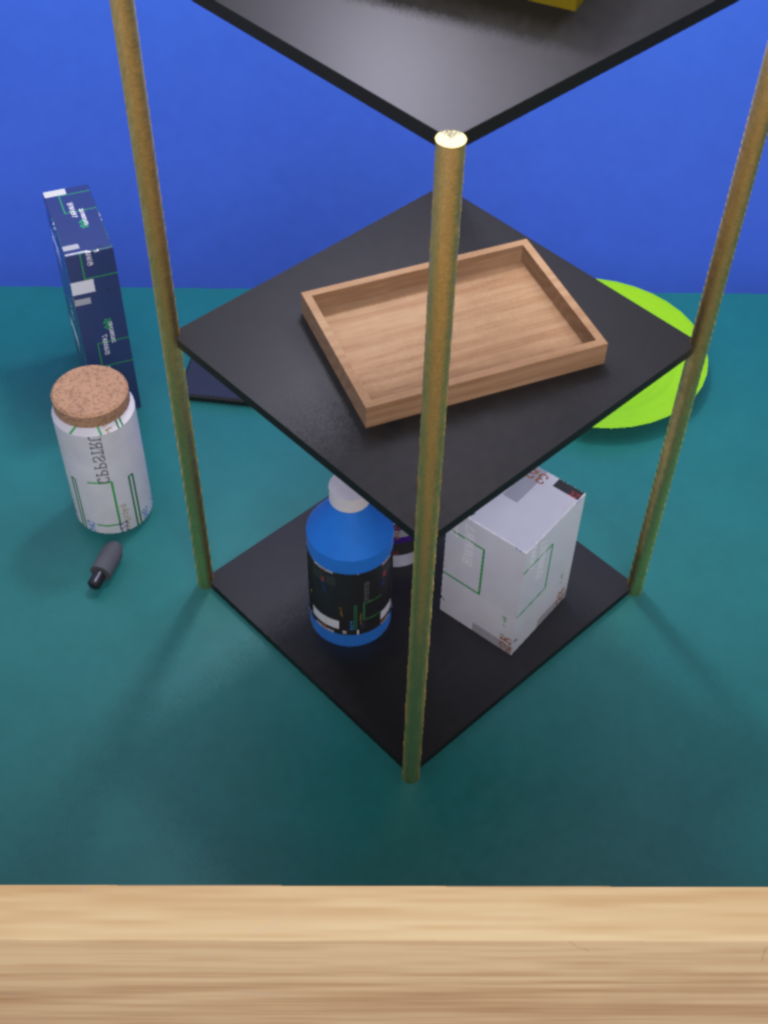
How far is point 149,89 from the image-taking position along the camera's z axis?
1.40m

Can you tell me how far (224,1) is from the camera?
1.983 ft

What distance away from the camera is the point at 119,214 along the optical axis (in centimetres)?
151.9

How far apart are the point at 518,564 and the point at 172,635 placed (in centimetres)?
28.9

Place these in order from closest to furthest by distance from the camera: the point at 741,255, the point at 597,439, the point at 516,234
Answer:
1. the point at 516,234
2. the point at 597,439
3. the point at 741,255

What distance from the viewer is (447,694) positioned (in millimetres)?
965

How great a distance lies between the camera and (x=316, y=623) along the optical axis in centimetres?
99.3

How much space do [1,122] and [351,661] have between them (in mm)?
818

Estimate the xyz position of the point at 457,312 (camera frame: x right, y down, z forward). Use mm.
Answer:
(50, -135, 855)

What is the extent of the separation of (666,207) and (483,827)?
0.89 m

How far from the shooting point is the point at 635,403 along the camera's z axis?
3.872 ft

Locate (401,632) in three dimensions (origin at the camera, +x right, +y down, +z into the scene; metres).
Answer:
(0.014, 0.096, 1.003)

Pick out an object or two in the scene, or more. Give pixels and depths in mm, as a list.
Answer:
- box [90,282]: 1057 mm

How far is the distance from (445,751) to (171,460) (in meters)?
0.38

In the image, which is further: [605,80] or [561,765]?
[605,80]

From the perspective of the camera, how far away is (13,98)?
140.3 cm

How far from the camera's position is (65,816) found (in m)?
0.90

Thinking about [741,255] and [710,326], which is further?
[741,255]
